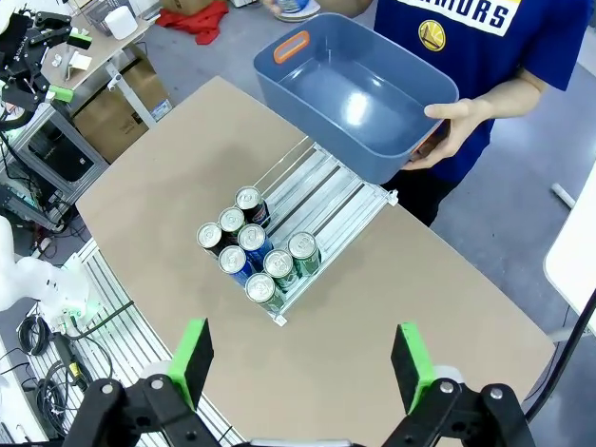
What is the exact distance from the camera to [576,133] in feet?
5.68

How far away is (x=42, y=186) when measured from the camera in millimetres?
1746

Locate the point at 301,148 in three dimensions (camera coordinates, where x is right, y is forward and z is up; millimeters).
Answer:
(9, 849, 185)

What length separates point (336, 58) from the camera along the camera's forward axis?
605mm

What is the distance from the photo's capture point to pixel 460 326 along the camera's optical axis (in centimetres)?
63.8

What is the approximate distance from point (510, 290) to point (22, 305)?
2921 millimetres

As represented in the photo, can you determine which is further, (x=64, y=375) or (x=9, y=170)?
(x=9, y=170)

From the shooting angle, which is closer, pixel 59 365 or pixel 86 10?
pixel 59 365

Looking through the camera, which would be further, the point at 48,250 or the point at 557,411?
the point at 48,250

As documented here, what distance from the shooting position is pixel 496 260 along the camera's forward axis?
1531mm

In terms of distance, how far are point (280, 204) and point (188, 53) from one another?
217.6 centimetres

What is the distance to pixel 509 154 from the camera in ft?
5.71

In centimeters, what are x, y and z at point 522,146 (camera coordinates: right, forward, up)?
(135.3, 174.6, 47.3)

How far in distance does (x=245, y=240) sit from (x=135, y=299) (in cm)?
35.3

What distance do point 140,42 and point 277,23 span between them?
1254 mm

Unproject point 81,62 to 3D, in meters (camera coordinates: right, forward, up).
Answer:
(-1.072, 1.342, 0.811)

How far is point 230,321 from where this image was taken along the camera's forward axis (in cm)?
70.5

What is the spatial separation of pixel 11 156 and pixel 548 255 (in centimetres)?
218.8

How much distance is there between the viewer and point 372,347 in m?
0.65

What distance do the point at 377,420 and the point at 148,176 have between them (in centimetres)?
81.8

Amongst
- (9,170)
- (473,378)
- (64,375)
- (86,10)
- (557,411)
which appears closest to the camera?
(473,378)

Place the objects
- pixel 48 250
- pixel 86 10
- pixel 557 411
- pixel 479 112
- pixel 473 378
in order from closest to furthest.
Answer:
pixel 479 112 < pixel 473 378 < pixel 557 411 < pixel 86 10 < pixel 48 250

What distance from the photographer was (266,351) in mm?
671
